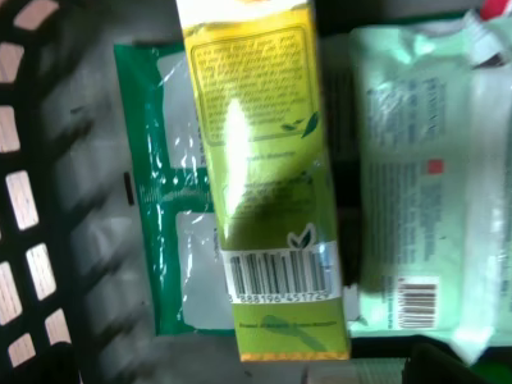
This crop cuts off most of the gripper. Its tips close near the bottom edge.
Query: Can you tell me how I should move the hand, sideways, vertically and forward or back, to get to the white-and-green pack seen at (483,91)? In centimeters, please. Answer in a sentence.
Result: Shift 8.1 cm right, 5.0 cm up and 6.9 cm forward.
Query: Ignoring left-right and up-down, how far ahead of the fingers along the approach axis is the small barcode seen at (417,289)? In centimeters, please. Answer in a sentence.
Result: That'd be 6.5 cm.
Query: distance left right from fingers to the small barcode seen at (417,289)? In centimeters, please. Tell me briefly.
Result: 7.2 cm right, approximately.
